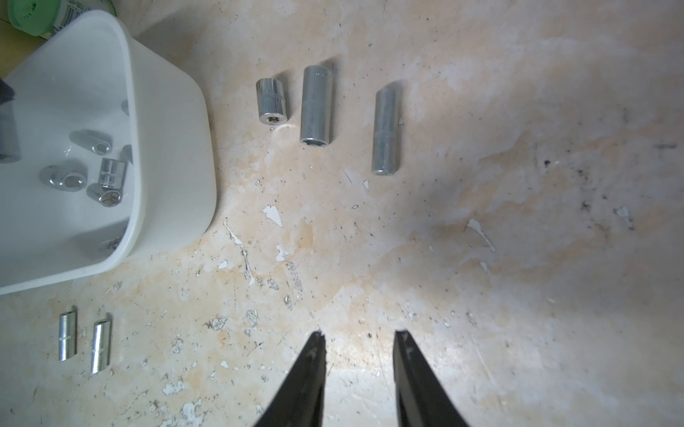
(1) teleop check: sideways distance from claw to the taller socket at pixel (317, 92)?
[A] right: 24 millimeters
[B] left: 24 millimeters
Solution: B
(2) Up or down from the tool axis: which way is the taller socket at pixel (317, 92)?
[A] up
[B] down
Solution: A
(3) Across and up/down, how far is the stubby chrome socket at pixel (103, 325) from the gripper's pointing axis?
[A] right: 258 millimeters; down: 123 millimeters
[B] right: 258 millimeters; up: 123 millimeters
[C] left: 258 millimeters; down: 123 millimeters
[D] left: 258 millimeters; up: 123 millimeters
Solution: C
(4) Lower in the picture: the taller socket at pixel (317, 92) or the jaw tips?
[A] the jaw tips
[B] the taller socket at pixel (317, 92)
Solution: A
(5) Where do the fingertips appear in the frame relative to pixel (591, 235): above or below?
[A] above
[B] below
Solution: B
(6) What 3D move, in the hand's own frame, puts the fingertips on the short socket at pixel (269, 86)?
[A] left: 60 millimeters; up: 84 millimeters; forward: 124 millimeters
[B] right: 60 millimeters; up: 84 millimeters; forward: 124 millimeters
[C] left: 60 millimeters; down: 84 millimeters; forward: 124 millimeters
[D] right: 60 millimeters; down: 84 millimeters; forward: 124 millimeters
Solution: A
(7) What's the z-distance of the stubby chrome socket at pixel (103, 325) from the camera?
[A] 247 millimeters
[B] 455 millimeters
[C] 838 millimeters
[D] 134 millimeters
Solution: A
